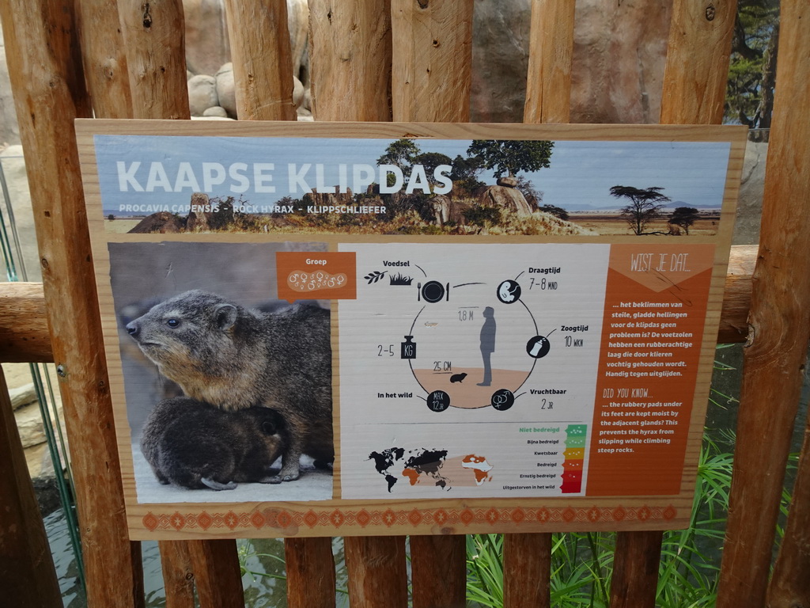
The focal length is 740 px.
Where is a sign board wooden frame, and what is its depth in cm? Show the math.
Position in the image: (406, 324)
Opposite edges: (105, 324), (717, 319)
Apparent span = sqrt((717 - 105)^2 + (324 - 319)^2) = 612 px
Physical span ≈ 56.0 cm
Depth = focal length * physical span / apparent span = 740 * 56.0 / 612 = 67.7 cm
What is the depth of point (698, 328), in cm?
69.4
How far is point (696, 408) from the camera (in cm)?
71.6
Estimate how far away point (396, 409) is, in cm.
69.5
